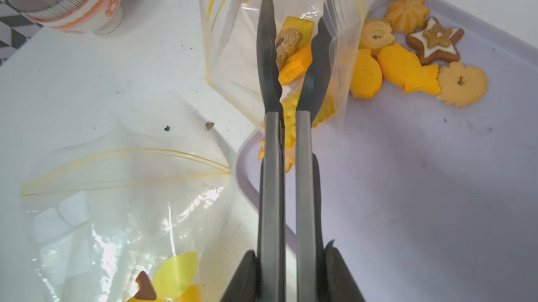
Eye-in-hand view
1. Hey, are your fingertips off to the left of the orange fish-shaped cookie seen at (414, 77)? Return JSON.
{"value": true}
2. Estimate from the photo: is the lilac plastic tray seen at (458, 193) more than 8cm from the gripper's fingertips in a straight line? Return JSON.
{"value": true}
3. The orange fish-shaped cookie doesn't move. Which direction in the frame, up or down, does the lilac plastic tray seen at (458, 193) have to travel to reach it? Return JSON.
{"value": "up"}
